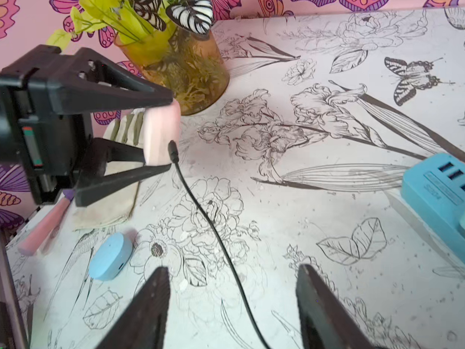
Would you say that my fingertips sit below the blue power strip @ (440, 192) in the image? Yes.
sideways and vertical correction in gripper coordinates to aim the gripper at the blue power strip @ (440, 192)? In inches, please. Right 7.1 in; down 2.0 in.
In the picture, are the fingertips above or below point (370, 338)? Above.
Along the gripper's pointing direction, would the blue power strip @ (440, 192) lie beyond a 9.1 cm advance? Yes.
